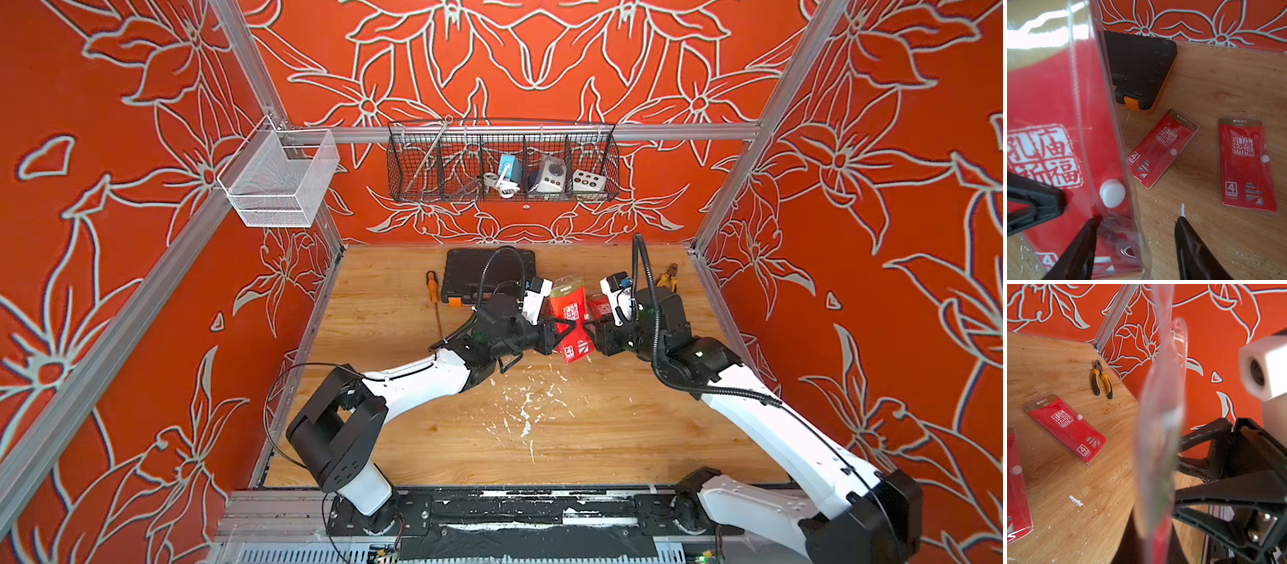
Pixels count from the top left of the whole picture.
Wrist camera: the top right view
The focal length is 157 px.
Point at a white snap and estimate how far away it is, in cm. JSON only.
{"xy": [1112, 193], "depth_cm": 8.6}
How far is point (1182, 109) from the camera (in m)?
0.365
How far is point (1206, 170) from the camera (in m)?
0.301
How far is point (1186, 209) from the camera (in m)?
0.279
